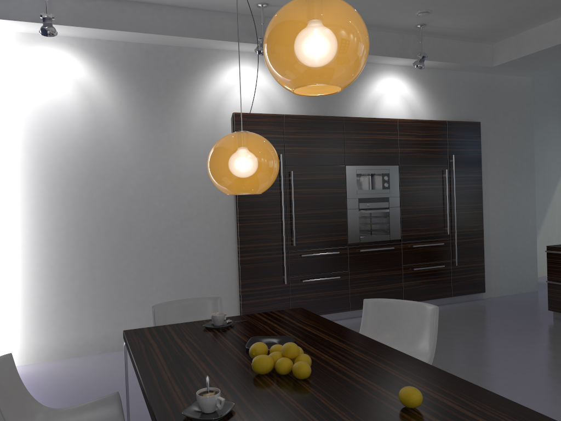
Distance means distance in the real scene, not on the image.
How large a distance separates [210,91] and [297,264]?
2206 mm

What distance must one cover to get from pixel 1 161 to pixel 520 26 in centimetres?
597

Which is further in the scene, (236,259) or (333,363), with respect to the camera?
(236,259)

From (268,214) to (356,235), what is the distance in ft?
3.93

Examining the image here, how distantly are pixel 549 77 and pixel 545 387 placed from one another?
6.70 m

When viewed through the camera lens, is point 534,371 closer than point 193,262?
Yes

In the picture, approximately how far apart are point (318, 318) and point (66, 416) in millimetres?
1420

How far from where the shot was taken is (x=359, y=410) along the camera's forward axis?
5.29 ft

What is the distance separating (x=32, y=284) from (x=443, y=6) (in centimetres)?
507

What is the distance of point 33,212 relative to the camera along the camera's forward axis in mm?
4712

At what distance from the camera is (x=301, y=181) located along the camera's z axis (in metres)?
5.75

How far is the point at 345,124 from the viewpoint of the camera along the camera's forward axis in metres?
5.97

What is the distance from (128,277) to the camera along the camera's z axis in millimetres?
5053

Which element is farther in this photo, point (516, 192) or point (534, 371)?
point (516, 192)

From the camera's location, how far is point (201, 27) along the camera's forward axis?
503 cm

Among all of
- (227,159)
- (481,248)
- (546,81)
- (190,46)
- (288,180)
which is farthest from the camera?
(546,81)

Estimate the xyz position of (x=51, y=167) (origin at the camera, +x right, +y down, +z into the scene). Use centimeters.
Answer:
(-225, -42, 477)

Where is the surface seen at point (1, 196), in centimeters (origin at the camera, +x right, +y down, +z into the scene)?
(-265, -13, 461)

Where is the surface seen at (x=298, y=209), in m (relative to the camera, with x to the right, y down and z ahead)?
(0.22, -0.01, 5.73)

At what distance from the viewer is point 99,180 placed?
4.95 meters

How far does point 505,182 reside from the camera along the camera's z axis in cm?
707

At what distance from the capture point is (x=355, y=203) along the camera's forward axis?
6.03 metres

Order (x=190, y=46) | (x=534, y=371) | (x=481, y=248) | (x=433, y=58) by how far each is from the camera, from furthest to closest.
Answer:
(x=481, y=248) → (x=433, y=58) → (x=190, y=46) → (x=534, y=371)
